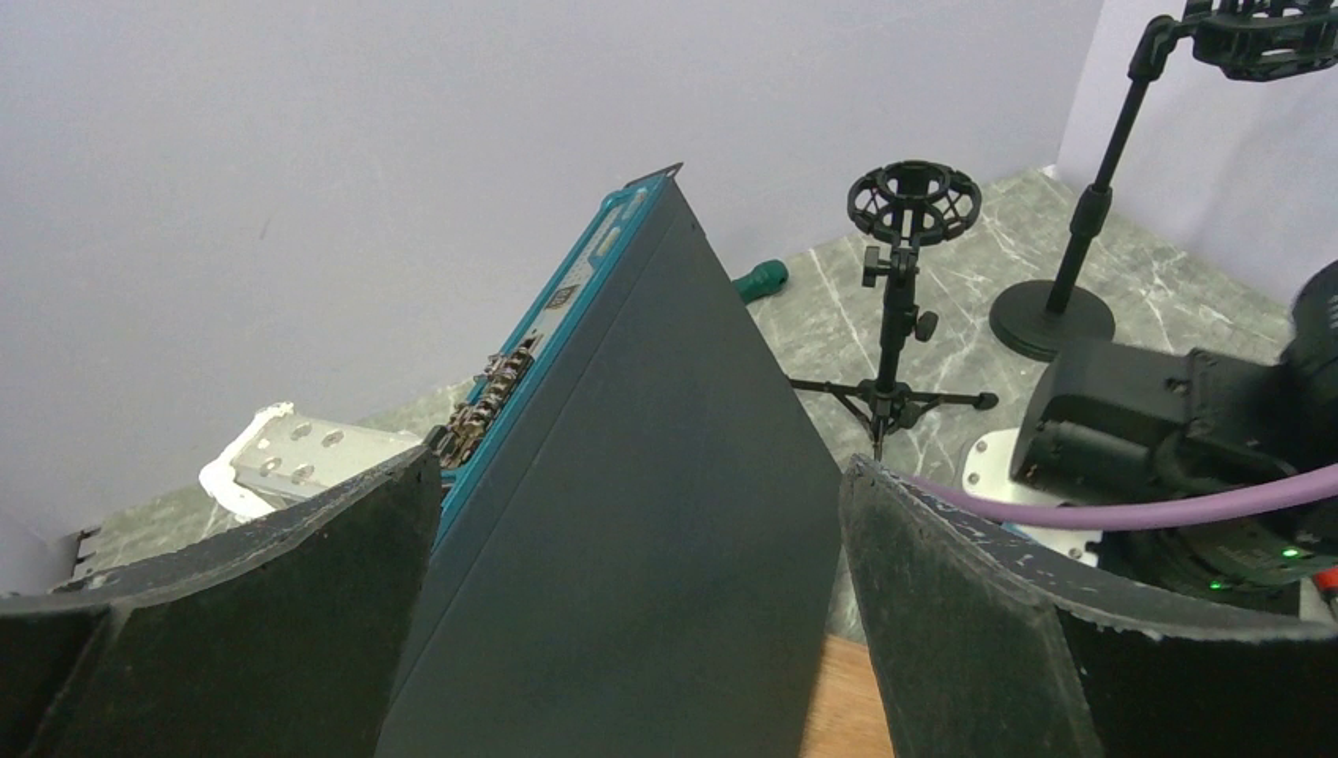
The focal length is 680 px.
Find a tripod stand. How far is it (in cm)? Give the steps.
Location: (908, 193)
Opposite edges: (875, 169), (897, 430)
Span in pixels = sqrt((897 - 875)**2 + (430 - 169)**2) = 262 px
True span ~ 20.9 cm
Depth = focal length * true span / span in pixels = 680 * 20.9 / 262 = 54.2 cm
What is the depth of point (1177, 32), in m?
0.459
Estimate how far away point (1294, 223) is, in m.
0.648
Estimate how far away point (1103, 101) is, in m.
0.781
